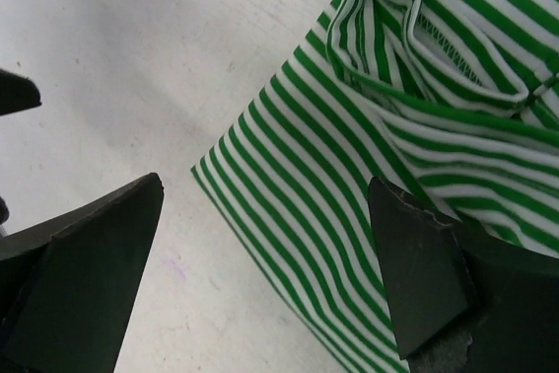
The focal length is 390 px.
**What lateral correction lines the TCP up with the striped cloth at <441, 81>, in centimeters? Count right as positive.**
7.1

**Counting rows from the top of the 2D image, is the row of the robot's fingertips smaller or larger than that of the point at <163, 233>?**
smaller

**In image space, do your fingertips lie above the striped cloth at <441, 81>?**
no

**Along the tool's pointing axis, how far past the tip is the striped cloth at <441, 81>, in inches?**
1.4

